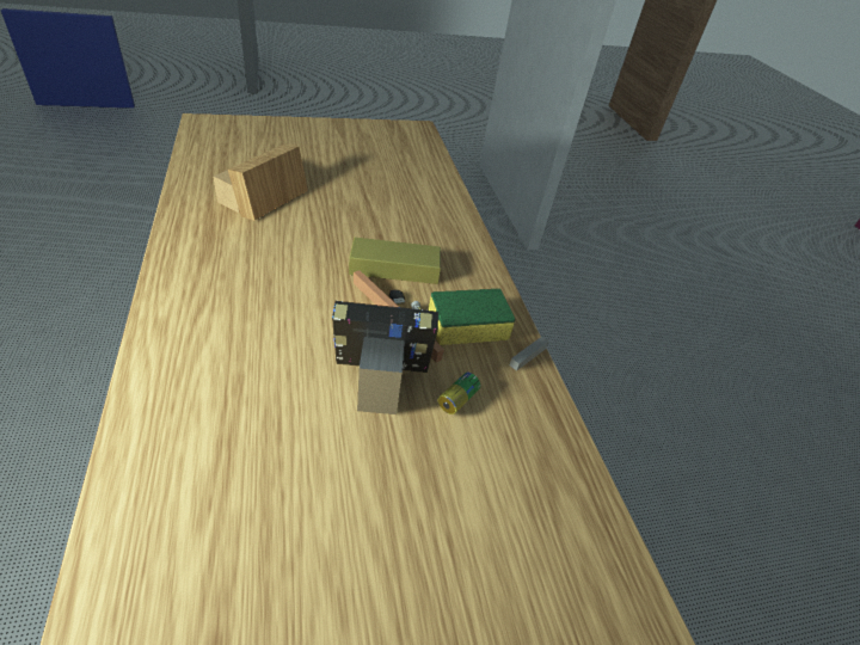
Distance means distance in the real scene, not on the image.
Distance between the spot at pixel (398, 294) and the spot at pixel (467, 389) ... 0.195 m
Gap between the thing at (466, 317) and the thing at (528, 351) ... 0.029 m
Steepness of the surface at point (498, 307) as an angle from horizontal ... 0 degrees
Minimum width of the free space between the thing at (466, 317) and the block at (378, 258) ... 0.058 m
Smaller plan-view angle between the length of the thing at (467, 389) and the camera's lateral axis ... 52 degrees
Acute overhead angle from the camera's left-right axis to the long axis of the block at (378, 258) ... 1 degree
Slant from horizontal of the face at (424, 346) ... 74 degrees
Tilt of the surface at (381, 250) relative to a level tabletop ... 0 degrees
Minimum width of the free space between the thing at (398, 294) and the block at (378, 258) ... 0.028 m
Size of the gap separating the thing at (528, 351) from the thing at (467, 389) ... 0.067 m
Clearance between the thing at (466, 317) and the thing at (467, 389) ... 0.063 m
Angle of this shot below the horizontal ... 43 degrees
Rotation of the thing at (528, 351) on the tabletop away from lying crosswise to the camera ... 44 degrees
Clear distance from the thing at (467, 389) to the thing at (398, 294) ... 0.152 m
